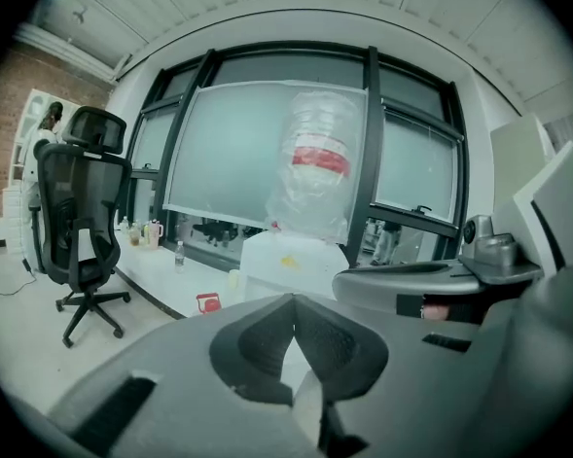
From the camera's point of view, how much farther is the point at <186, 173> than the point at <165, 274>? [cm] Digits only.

27.6

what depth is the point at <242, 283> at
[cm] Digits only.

42.5

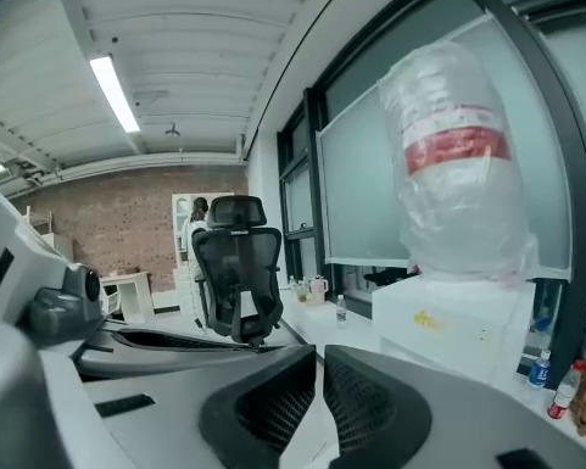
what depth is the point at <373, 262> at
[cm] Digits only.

117.4

